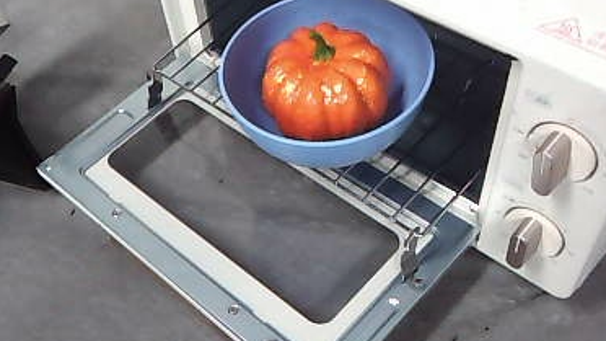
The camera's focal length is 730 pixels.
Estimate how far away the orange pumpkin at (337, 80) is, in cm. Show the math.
Real span ≈ 7.8 cm
Edge pixels: (263, 80), (388, 80)
Span in pixels = 388 - 263 = 125 px
Depth = focal length × real span / span in pixels = 730 × 7.8 / 125 = 45.6 cm
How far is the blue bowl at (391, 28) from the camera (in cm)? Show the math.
Real span ≈ 12.8 cm
Edge pixels: (240, 122), (423, 30)
Span in pixels = √((423 - 240)² + (122 - 30)²) = 205 px
Depth = focal length × real span / span in pixels = 730 × 12.8 / 205 = 45.6 cm
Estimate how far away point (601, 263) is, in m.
0.50
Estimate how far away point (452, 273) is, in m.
0.52
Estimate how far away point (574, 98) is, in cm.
35.0
